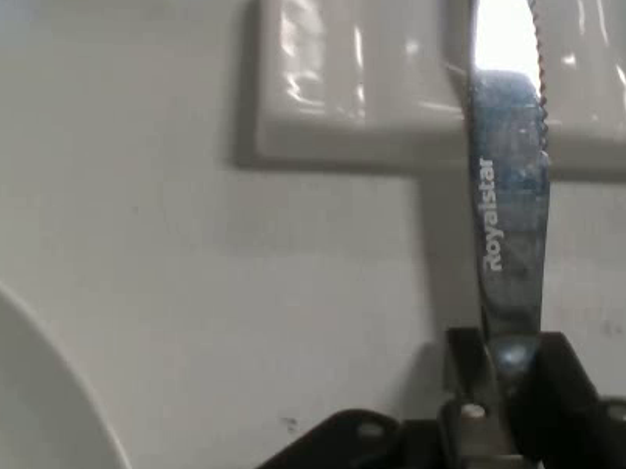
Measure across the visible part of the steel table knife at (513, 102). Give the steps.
Actual size ≈ 1.7 cm
Opposite edges: (467, 105), (545, 100)
Size in pixels = √((545 − 467)² + (105 − 100)²) = 78 px
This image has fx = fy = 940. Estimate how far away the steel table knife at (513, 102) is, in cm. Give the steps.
Depth = focal length × actual size ÷ size in pixels = 940 × 1.7 ÷ 78 = 20.5 cm
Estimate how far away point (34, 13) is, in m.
0.216
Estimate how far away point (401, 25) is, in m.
0.211
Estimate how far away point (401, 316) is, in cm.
21.3
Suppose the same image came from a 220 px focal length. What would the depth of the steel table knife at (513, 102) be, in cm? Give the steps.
Depth = focal length × actual size ÷ size in pixels = 220 × 1.7 ÷ 78 = 4.8 cm
